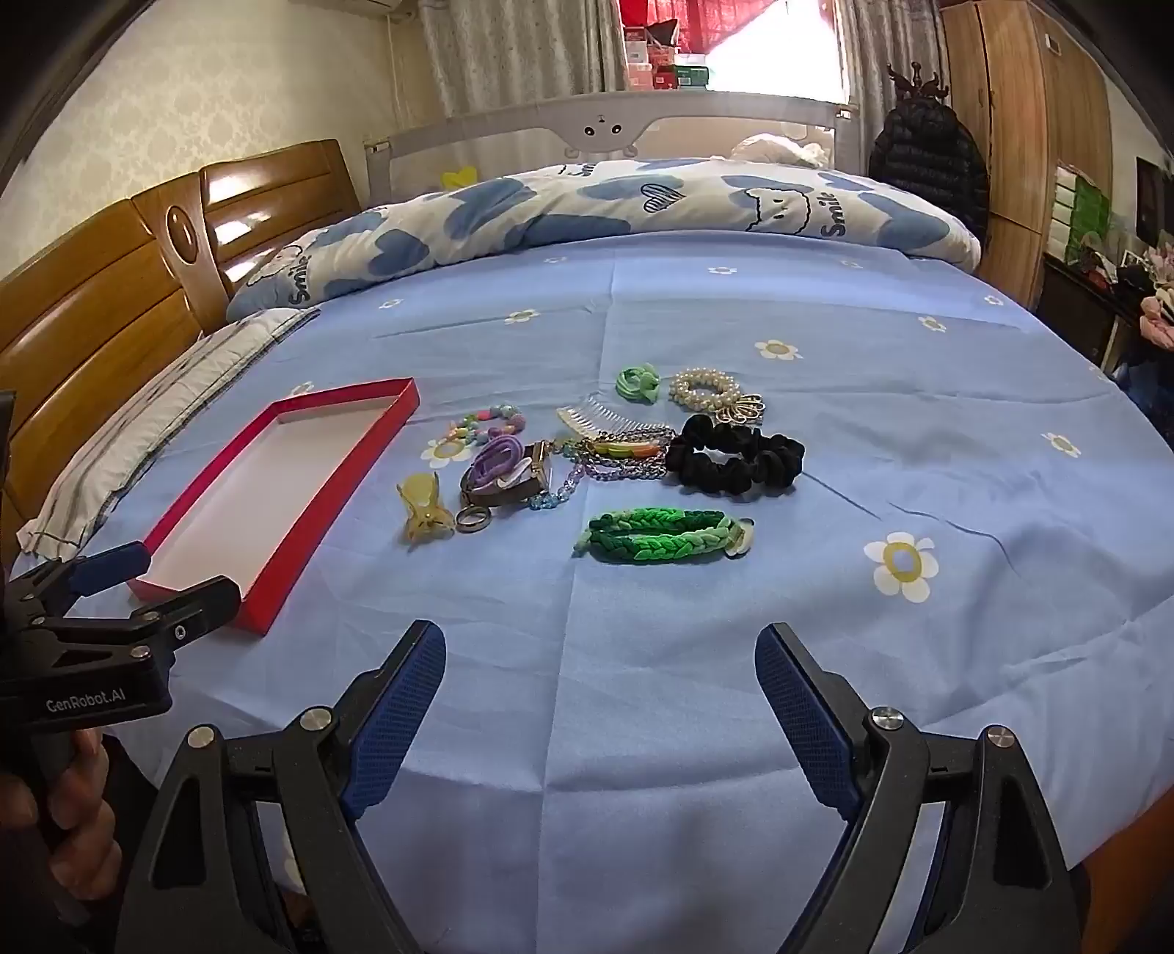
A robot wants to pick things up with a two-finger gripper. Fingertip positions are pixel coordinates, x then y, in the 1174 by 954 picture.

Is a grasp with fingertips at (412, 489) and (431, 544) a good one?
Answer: Yes

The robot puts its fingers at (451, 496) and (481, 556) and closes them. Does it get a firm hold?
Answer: No

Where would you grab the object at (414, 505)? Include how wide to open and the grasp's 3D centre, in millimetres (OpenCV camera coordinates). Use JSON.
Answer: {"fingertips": [[395, 526], [462, 495]], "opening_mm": 48, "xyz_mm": [-106, 4, 272]}

